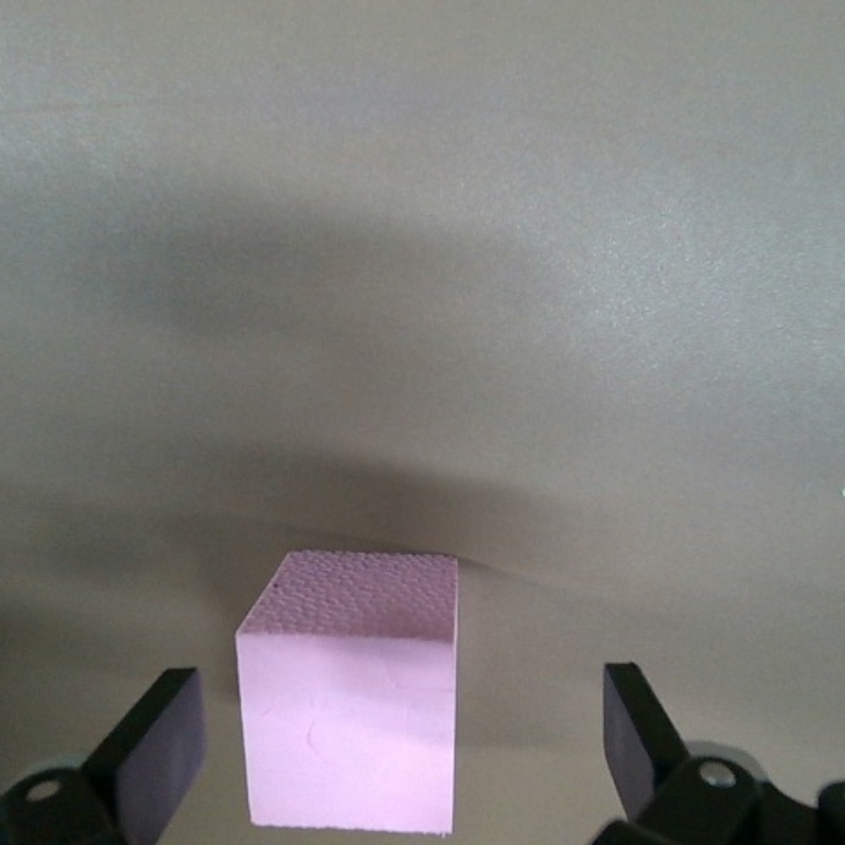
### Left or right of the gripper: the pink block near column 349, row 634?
left

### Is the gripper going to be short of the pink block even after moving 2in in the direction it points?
No

